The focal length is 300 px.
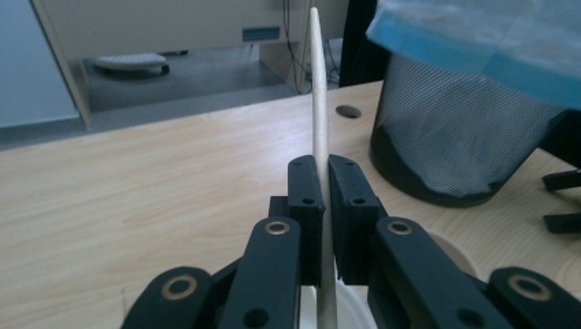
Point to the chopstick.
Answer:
(317,96)

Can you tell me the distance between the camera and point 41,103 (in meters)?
1.23

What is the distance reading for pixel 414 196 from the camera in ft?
1.28

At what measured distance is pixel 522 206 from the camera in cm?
39.9

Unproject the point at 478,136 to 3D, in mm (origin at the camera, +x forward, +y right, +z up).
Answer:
(322, 205, 31)

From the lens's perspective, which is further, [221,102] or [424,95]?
[221,102]

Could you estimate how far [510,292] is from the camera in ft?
0.18

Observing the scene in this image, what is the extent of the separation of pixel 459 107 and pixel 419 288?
0.31 m

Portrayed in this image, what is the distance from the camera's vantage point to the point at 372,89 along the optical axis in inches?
25.17

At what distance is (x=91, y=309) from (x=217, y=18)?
4.661 ft

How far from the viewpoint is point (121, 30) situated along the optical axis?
4.097ft

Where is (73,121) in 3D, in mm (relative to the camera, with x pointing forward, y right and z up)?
(1331, -982, 196)

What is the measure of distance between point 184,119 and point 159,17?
1069 mm

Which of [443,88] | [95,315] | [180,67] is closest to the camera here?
[95,315]

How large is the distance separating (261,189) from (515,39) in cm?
28.8

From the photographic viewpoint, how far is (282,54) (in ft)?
6.21

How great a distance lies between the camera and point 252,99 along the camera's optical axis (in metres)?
1.76

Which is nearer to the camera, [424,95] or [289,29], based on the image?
[424,95]
